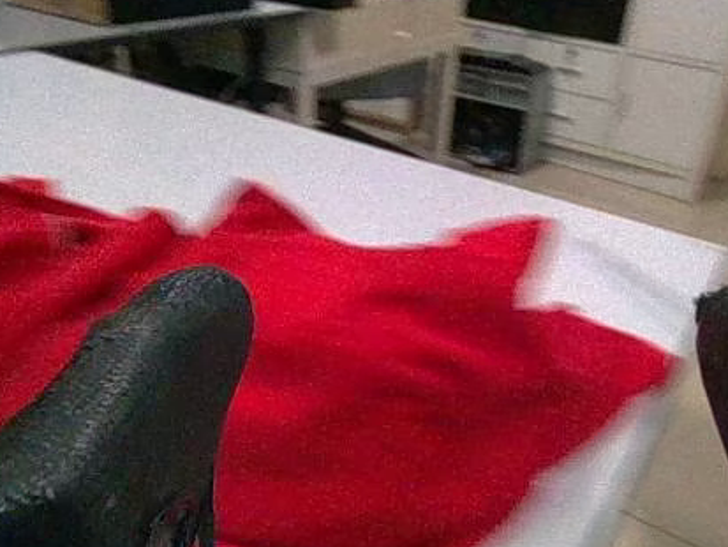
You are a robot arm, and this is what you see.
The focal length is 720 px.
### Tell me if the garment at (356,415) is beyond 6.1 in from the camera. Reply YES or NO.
YES

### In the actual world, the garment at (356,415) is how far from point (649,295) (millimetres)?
I'd say 246 mm.

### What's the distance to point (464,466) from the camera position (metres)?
0.225 m.

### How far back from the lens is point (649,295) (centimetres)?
Depth: 39.1 cm.

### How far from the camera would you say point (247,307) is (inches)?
3.9 in.

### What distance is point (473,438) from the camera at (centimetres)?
About 22.7 cm.

